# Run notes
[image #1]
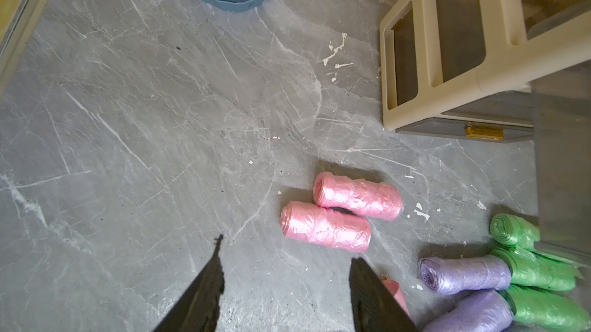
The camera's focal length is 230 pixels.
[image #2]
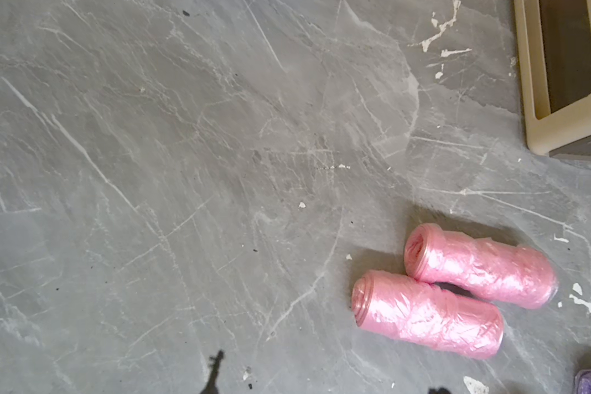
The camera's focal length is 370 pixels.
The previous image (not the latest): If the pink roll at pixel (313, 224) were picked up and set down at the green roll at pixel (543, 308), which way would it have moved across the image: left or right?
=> Right
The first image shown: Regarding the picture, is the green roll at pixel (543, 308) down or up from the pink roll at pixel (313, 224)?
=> Down
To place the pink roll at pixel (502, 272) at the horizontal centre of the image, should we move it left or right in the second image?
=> Left
